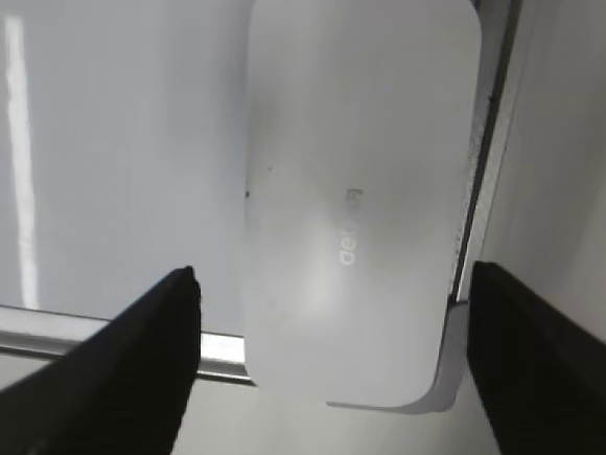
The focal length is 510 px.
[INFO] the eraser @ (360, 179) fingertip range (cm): 5
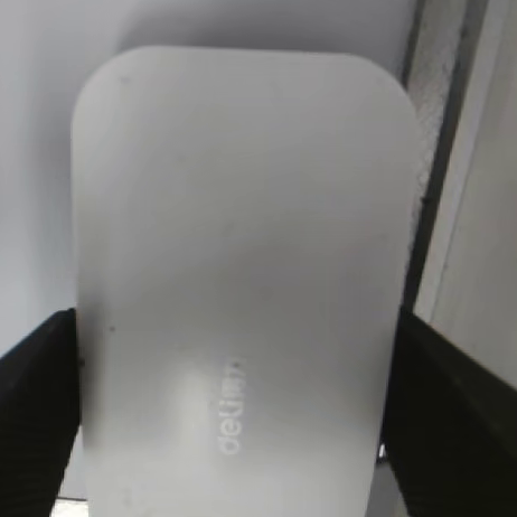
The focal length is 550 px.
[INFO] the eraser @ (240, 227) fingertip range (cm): 4
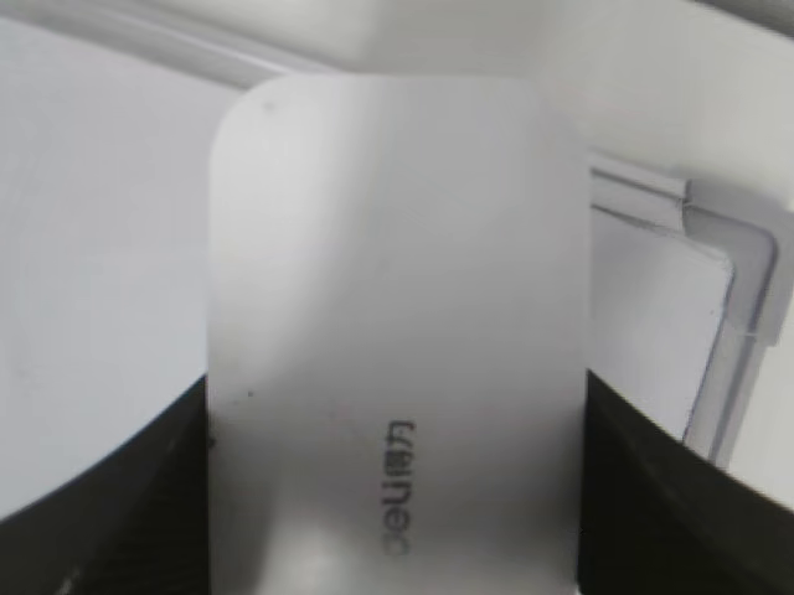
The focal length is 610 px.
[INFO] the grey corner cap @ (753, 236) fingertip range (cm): 17
